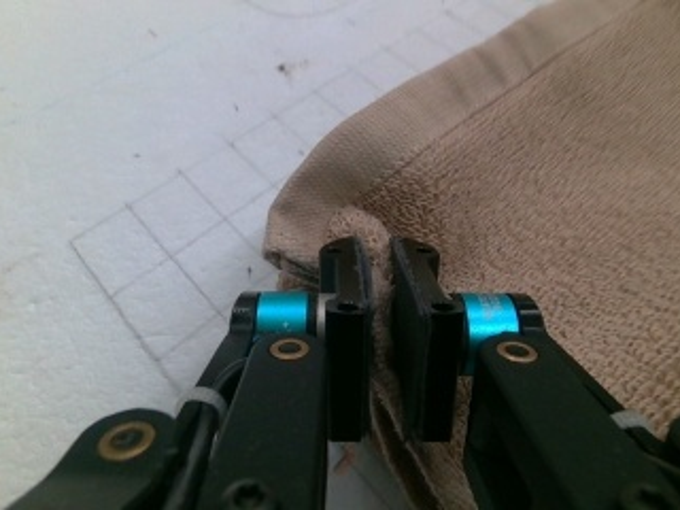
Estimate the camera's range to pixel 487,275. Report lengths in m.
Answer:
0.111
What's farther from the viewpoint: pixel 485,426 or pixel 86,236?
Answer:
pixel 86,236
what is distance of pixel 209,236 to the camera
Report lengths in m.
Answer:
0.138
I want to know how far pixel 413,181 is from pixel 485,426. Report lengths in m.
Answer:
0.067
